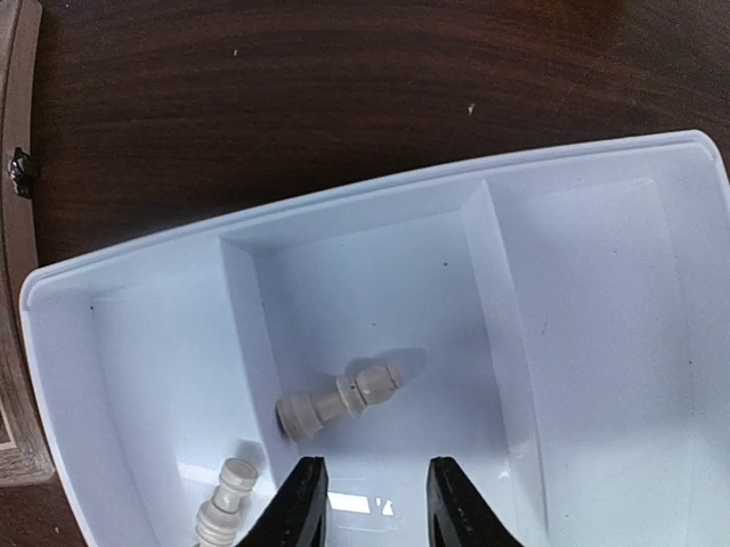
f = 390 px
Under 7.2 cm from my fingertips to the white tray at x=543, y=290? No.
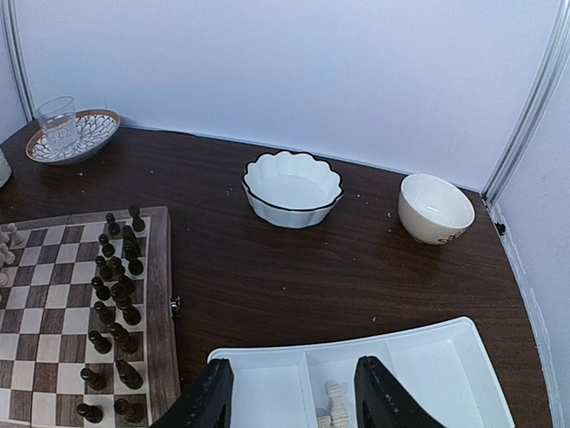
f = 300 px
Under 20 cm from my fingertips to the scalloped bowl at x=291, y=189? No.
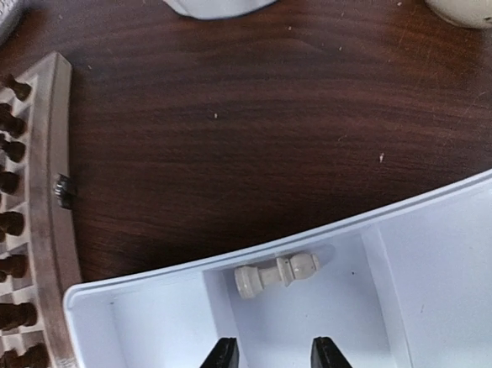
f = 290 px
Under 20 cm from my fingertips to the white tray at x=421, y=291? Yes.
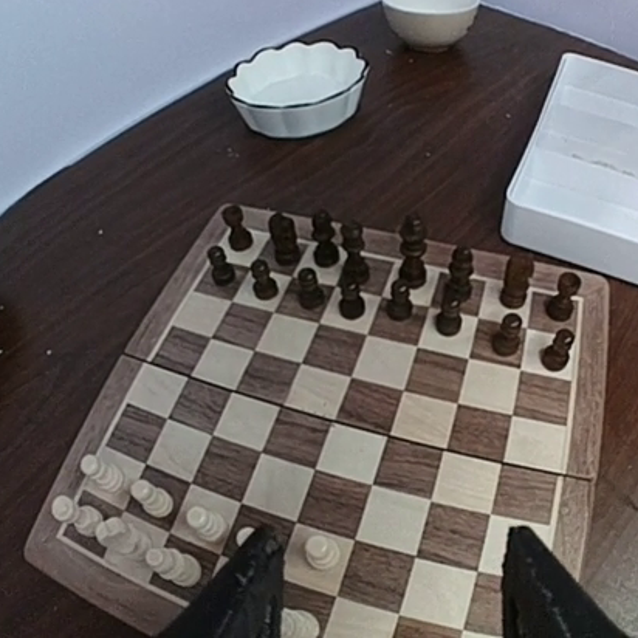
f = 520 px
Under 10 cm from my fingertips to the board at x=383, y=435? No.
